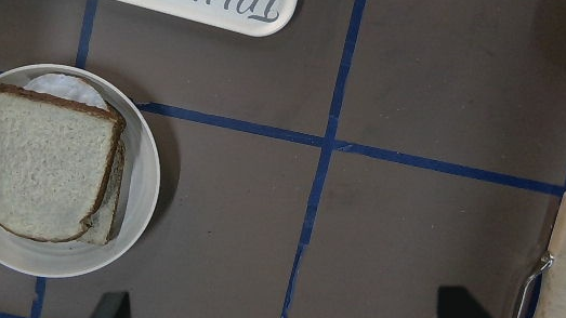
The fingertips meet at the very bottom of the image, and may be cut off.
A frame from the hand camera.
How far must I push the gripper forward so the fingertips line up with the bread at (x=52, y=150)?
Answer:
28.3 cm
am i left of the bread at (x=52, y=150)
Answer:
No
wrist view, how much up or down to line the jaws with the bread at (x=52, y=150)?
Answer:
0.4 cm up
